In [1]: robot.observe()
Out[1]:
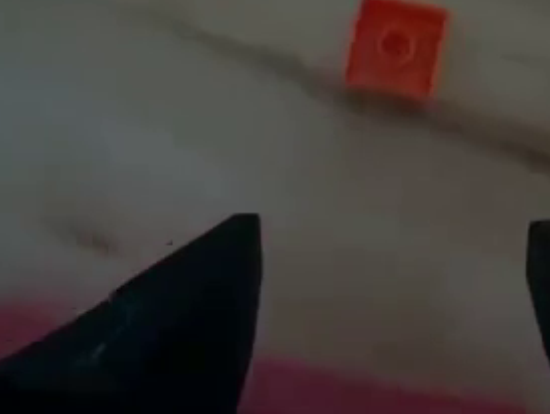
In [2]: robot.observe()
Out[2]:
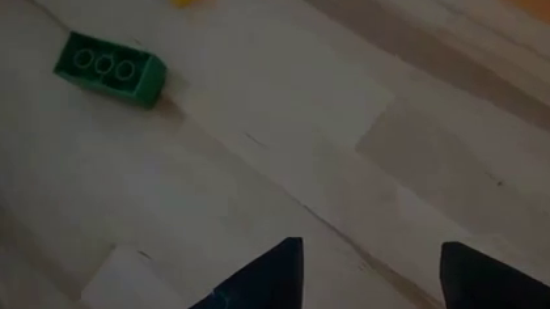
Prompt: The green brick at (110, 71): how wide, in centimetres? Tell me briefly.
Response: 3.4 cm, roughly.

